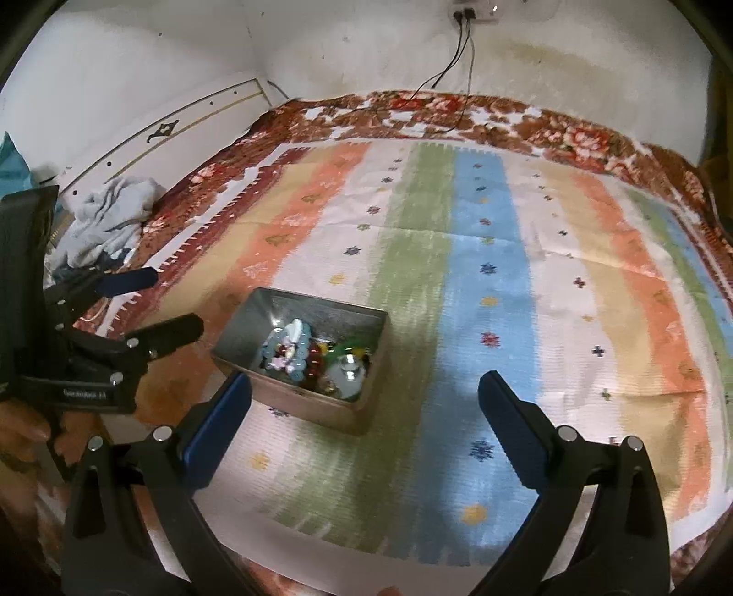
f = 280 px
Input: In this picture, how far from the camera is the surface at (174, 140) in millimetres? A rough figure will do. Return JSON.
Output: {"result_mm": 706}
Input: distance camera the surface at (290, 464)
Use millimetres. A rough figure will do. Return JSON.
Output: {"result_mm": 213}
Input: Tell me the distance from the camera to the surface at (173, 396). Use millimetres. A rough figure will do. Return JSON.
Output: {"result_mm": 258}
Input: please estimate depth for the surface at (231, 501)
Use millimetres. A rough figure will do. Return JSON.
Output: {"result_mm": 184}
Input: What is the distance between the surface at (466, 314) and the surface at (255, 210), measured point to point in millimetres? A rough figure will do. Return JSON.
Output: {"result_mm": 447}
